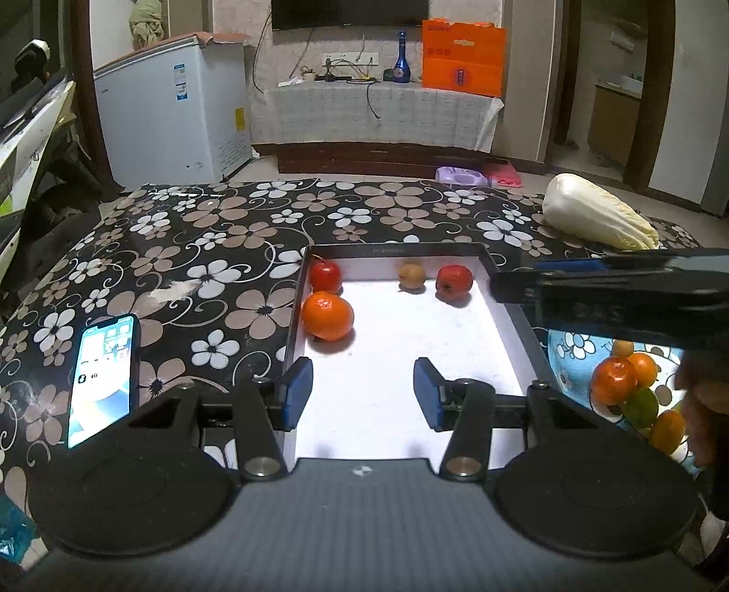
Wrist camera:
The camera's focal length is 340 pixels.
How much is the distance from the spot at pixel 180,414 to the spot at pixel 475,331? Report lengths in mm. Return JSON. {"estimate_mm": 255}
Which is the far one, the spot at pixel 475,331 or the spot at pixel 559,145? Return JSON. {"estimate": "spot at pixel 559,145"}
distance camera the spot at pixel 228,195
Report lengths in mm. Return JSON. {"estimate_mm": 523}
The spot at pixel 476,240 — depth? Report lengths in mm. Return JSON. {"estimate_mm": 410}
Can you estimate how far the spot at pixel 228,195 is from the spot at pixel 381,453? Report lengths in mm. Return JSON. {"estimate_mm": 478}
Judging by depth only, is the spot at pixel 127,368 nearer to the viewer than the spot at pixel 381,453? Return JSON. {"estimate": false}
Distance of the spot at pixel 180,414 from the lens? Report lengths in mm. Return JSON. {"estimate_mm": 74}
